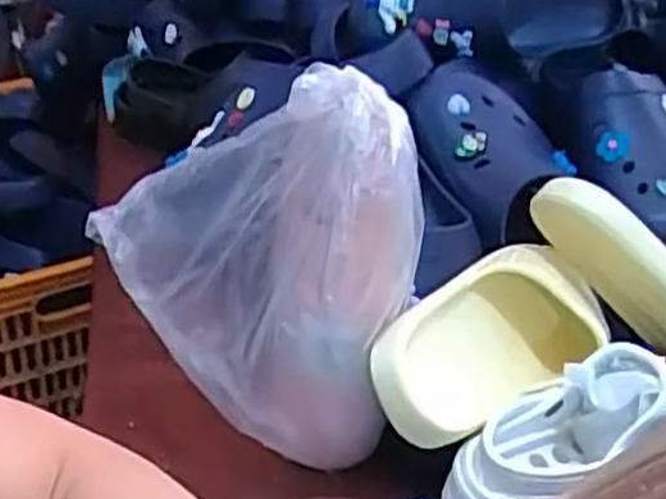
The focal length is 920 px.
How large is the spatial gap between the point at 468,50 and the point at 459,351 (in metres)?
0.401

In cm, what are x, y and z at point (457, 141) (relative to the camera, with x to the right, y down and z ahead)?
(9.9, -8.6, 73.4)

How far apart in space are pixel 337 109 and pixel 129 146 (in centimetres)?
61.9

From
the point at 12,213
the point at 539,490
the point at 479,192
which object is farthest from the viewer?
the point at 12,213

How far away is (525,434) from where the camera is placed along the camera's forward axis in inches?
22.84

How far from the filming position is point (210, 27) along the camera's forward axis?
106.6 centimetres

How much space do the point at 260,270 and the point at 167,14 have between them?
2.180 ft

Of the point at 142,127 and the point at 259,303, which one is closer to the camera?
the point at 259,303

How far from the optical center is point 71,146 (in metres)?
1.452

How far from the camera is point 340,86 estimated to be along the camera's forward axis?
1.624 ft

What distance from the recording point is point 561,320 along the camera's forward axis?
684 millimetres

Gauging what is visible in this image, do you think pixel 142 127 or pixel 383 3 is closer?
pixel 383 3

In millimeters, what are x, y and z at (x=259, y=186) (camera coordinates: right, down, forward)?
(-41, -35, 515)

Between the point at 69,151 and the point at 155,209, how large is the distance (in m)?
0.962

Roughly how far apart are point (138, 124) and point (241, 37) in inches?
5.90

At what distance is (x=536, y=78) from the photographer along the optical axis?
3.071ft

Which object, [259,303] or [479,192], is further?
[479,192]

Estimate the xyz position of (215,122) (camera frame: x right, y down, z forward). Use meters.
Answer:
(-0.110, -0.119, 0.867)

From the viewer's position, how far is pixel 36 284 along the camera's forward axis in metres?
1.192

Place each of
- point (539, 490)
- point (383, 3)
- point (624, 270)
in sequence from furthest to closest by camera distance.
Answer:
1. point (383, 3)
2. point (624, 270)
3. point (539, 490)

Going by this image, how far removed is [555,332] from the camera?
693 mm

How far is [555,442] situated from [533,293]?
0.392ft

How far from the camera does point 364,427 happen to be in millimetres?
572
